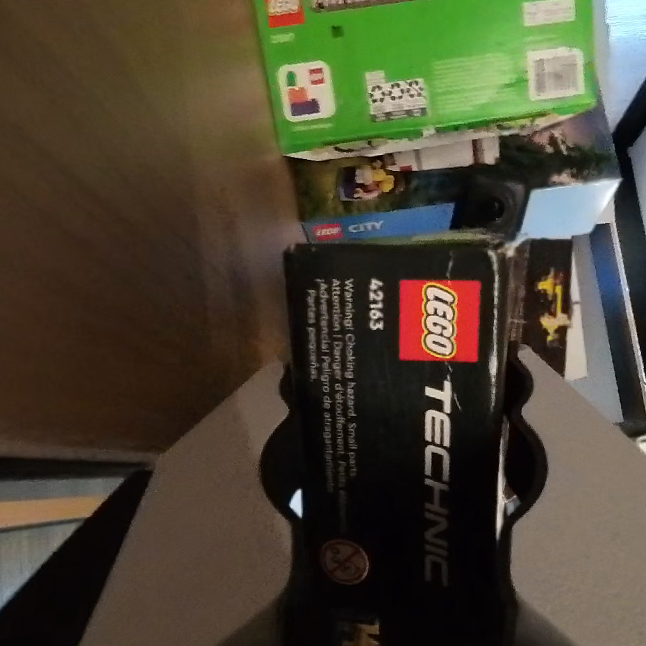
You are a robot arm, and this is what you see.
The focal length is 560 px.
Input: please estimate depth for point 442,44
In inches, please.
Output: 13.3 in
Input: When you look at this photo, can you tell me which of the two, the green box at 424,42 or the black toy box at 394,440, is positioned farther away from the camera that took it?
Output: The green box
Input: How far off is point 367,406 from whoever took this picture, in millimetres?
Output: 110 mm
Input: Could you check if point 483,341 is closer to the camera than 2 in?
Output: No
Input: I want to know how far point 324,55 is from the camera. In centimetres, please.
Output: 34.7 cm
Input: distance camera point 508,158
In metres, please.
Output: 0.385 m
